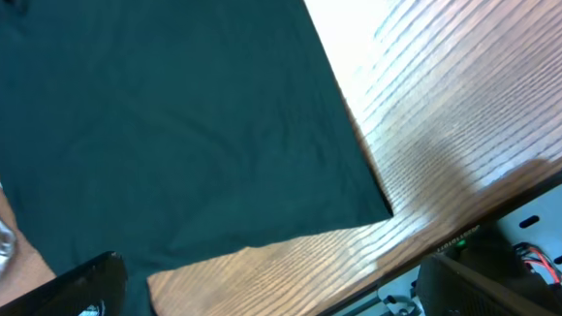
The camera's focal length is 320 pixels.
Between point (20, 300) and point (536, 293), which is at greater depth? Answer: point (536, 293)
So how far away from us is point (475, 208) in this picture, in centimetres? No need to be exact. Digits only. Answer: 30
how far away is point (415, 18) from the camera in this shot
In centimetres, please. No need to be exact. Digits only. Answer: 29
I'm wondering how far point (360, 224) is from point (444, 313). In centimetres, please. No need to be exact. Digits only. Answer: 27
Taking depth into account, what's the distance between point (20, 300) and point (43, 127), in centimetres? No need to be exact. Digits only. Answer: 54
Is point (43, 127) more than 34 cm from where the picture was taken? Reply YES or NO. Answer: YES
